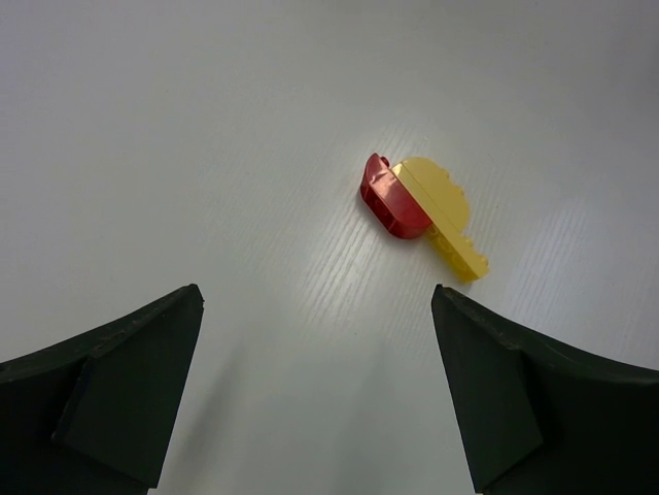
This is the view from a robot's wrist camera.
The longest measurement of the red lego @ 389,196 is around 62 mm.
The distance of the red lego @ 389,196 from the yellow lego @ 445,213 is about 39 mm.
